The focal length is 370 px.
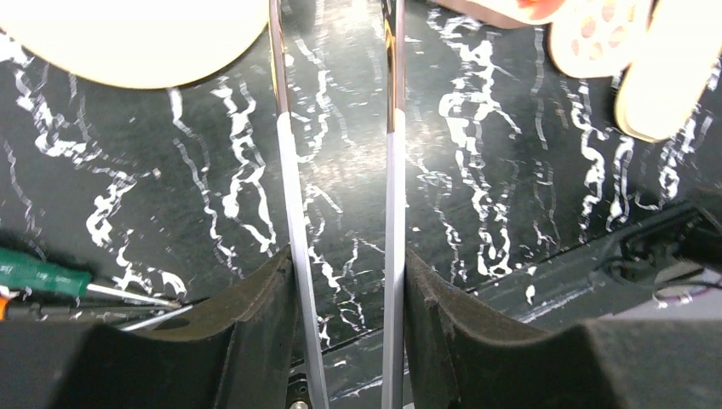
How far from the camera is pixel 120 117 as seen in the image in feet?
0.915

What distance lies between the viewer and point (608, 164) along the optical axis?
405mm

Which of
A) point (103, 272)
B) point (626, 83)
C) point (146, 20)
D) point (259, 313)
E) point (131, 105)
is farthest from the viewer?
point (626, 83)

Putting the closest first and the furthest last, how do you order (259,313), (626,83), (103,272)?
(259,313) < (103,272) < (626,83)

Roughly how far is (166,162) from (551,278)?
0.436 metres

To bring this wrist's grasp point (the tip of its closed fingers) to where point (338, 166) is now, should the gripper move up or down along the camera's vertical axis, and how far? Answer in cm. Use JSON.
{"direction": "up", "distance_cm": 5.5}

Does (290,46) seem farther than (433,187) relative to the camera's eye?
No

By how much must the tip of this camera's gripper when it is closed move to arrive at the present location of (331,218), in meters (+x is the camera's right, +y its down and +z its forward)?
(-0.019, -0.008, 0.198)

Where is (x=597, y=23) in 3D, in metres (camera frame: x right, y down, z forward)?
(0.225, -0.171, 0.336)

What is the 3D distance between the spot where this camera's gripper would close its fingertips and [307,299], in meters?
0.028

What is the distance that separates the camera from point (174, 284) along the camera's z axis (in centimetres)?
33.2

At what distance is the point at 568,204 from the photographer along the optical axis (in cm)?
40.9

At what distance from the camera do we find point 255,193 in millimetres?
323

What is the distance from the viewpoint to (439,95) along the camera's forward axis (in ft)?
1.095

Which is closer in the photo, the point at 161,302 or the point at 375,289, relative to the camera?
the point at 161,302

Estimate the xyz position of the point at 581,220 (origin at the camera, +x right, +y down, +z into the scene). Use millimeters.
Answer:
(263, 14, 422)

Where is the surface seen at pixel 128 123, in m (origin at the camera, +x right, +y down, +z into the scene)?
(-0.175, -0.065, 0.282)

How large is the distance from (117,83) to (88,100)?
4.3cm

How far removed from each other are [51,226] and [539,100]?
0.446 metres

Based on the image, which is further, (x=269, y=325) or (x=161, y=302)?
(x=161, y=302)

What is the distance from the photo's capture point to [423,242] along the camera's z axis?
1.247 ft

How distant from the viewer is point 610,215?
1.411 ft

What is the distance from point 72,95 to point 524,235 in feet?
1.428

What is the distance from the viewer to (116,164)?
0.947ft

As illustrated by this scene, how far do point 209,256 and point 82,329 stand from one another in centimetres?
31.5

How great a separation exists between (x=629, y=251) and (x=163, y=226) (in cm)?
52.5

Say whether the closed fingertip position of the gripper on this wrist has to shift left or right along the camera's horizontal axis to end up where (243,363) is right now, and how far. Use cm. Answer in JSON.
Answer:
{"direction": "left", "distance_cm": 2.0}
